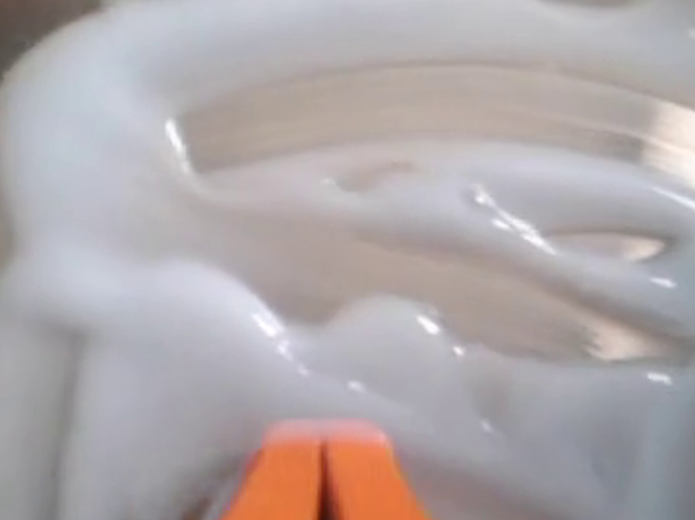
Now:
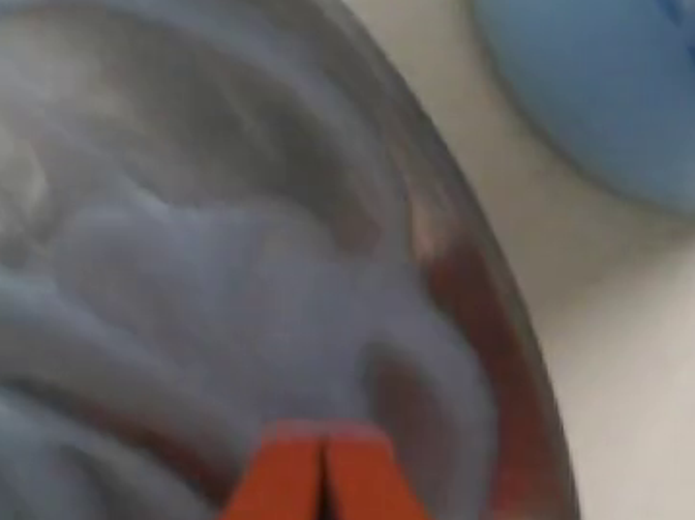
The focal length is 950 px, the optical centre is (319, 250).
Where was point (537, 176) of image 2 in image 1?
out of view
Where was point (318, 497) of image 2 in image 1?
on the gripper
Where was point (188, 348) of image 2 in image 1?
out of view
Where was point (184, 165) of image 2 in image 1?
out of view
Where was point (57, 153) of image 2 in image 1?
out of view
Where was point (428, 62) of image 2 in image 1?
out of view
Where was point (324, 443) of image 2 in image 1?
on the gripper
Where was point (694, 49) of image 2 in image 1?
out of view
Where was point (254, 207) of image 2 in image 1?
out of view
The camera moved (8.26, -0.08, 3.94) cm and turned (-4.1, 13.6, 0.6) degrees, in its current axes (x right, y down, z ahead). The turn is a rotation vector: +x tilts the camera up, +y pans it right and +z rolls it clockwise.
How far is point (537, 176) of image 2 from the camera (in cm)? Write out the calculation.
Match in image 1: out of view, so can't triangulate
Depth ≈ 13.9 cm
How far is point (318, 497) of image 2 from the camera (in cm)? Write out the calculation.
Match in image 1: it moves with the camera, so can't triangulate
Depth ≈ 10.1 cm
